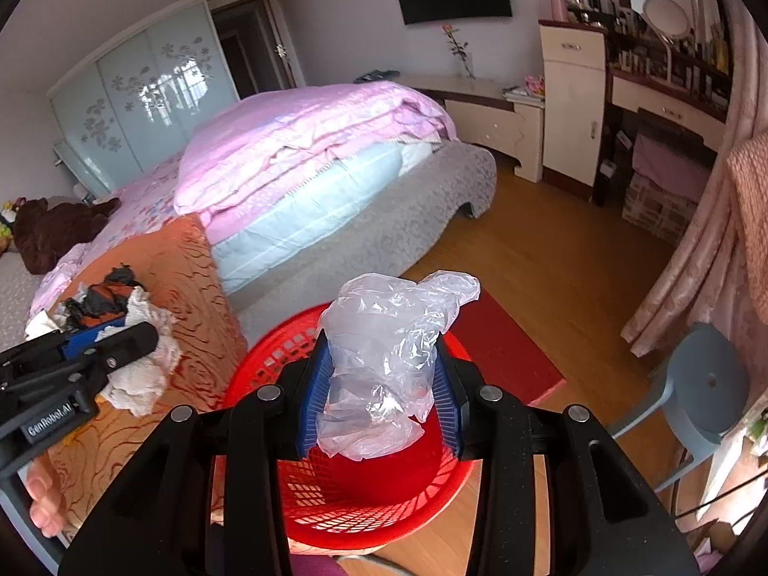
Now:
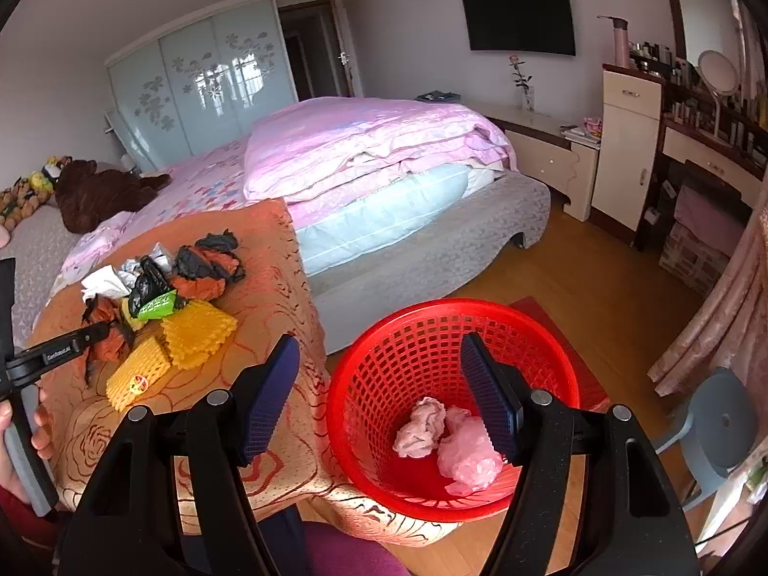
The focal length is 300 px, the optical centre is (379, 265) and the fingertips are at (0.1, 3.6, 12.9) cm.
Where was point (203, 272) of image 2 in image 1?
[106, 309]
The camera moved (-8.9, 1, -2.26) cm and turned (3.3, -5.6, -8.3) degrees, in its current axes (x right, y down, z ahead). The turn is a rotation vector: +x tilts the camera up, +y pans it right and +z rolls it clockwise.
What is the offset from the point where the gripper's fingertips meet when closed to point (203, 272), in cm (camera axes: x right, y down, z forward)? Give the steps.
Same point in image 1: (106, 309)
Lens distortion: too large to triangulate
Depth ≈ 24.5 cm
Right of the camera ≈ -16.5 cm
Down from the camera ≈ 0.7 cm
Offset = (right, down, depth) − fingertips = (-16.5, 0.7, 24.5) − (0.1, 3.6, 12.9) = (-16.6, -2.9, 11.6) cm
Between the fingers? no
